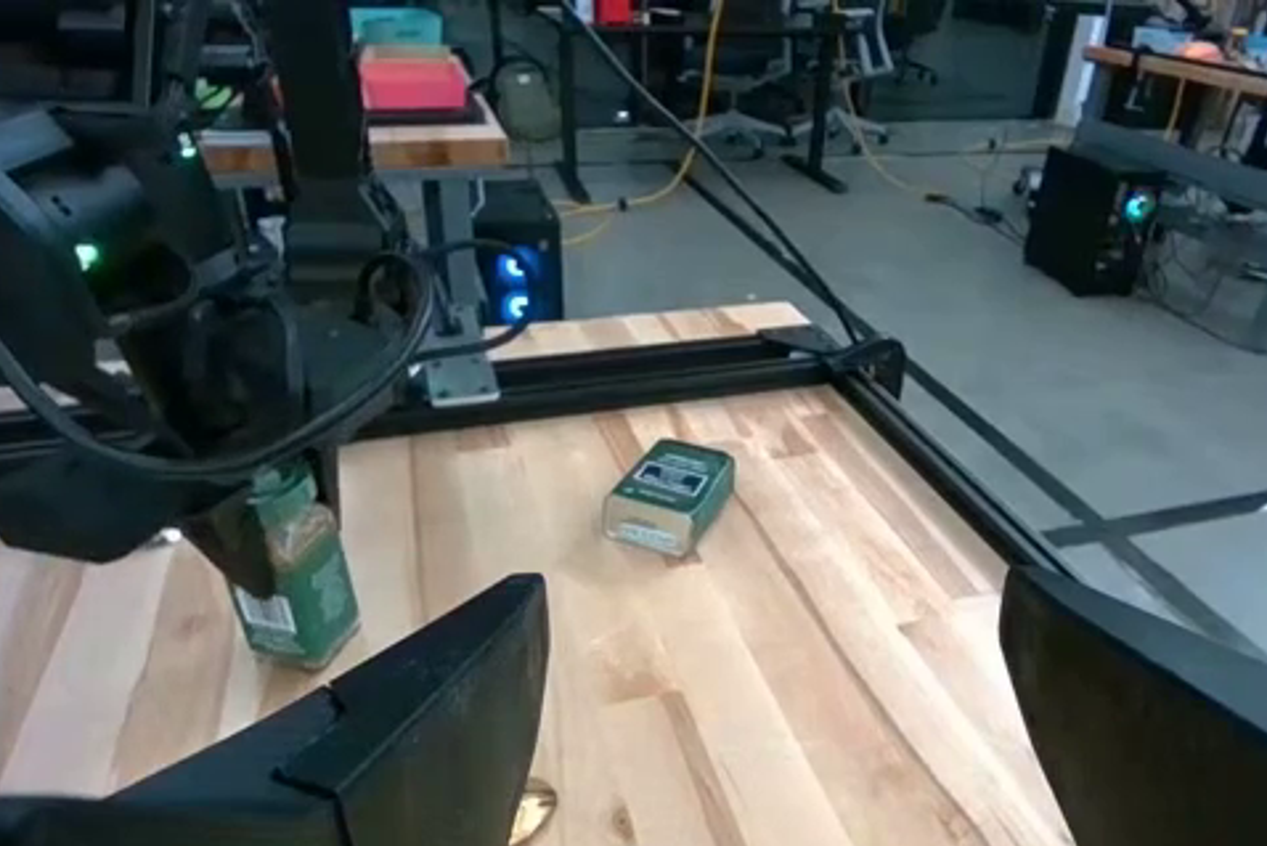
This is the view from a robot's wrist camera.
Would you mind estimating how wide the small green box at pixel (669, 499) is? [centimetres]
roughly 6 centimetres
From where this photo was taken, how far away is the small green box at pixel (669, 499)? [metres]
roughly 0.53 metres
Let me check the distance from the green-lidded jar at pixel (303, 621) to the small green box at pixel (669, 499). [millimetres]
roughly 214 millimetres
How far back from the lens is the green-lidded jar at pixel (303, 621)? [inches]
roughly 17 inches
